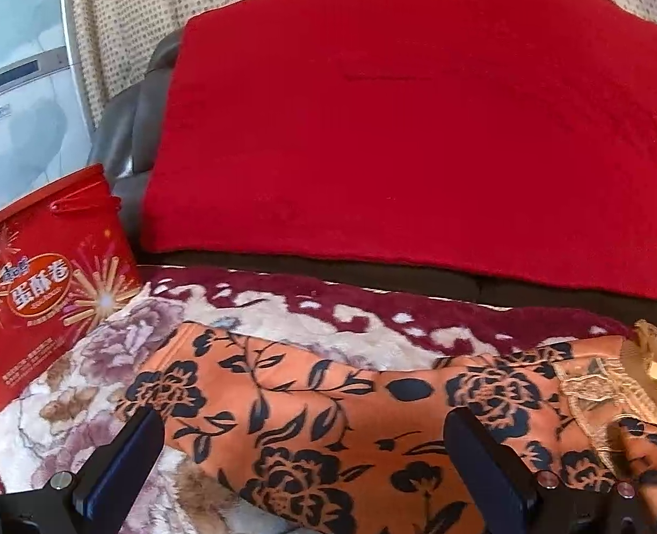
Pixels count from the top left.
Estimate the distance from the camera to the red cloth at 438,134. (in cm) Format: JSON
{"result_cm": 35.9}
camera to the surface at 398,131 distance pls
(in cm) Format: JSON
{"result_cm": 37.4}
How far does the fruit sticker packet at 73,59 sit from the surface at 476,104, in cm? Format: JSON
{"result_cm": null}
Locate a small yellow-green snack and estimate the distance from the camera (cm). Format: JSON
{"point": null, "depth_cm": null}
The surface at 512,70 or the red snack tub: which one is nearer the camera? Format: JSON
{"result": "red snack tub"}
